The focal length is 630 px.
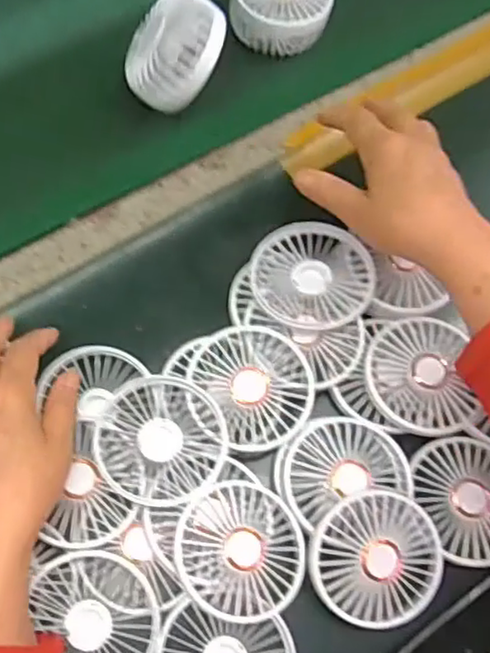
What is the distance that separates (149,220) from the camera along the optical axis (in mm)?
517

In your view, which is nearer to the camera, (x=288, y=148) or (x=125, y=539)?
(x=125, y=539)

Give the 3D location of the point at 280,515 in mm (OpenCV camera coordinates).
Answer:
(24, 131, 432)

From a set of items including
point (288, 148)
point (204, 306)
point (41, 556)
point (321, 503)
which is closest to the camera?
point (41, 556)

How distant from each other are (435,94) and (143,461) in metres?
0.421

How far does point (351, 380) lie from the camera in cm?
47.5

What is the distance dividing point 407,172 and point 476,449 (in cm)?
20.3

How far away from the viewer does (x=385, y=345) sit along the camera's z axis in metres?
0.484

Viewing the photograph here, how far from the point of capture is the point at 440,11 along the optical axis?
2.303ft

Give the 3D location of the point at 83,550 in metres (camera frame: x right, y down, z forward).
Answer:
(-0.105, 0.146, 0.392)

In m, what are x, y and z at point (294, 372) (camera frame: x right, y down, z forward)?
(0.034, 0.034, 0.465)

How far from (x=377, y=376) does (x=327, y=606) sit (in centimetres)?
16.6

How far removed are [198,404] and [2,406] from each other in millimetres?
140

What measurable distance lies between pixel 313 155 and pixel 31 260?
0.252 metres

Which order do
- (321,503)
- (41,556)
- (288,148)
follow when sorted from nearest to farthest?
(41,556) → (321,503) → (288,148)

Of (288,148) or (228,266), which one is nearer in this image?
(228,266)

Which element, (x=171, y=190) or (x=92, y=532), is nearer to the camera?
(x=92, y=532)

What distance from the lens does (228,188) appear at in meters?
0.532

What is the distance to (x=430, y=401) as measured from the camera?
0.471 metres

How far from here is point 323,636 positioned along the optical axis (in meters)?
0.407

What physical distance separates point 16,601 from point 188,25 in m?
0.438

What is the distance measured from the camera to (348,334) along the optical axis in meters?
0.494

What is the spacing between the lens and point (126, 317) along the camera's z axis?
1.578 ft
